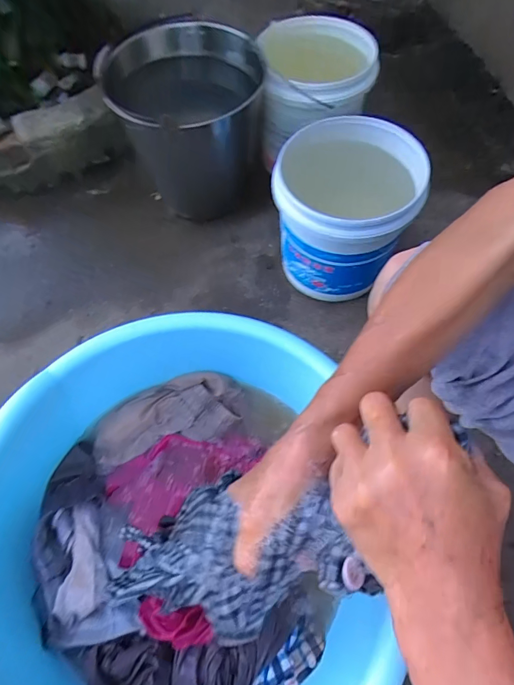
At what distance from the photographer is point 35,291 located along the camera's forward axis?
34.10 inches

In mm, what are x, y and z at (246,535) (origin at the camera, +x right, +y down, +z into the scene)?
(-8, 143, 294)

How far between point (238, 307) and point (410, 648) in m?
0.71

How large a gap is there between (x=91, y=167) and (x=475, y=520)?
111.2 cm

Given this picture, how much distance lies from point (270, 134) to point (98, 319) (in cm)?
57.5

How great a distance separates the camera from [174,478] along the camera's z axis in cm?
64.0

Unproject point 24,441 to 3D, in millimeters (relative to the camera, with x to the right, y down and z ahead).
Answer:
(-348, 148, 595)

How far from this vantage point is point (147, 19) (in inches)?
42.46

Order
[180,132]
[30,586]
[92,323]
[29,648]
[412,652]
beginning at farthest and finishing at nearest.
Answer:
[92,323] > [180,132] > [30,586] > [29,648] > [412,652]

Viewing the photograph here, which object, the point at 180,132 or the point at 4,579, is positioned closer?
the point at 4,579

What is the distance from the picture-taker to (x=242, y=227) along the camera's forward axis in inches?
37.73

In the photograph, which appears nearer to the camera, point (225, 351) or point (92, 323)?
point (225, 351)

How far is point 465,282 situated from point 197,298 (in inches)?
26.31

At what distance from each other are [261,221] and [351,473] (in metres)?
0.81

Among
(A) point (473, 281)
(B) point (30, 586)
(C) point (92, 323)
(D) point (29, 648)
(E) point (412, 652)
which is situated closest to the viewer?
(E) point (412, 652)

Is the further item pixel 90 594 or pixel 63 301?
pixel 63 301

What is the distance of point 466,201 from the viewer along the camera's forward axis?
3.281ft

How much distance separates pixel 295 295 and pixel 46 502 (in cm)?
60.8

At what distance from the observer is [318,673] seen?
1.658 ft

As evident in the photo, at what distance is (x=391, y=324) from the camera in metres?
0.28

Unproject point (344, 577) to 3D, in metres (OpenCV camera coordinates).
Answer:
(0.056, 0.150, 0.255)

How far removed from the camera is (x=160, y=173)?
88.2 cm

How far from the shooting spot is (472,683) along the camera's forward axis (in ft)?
0.60
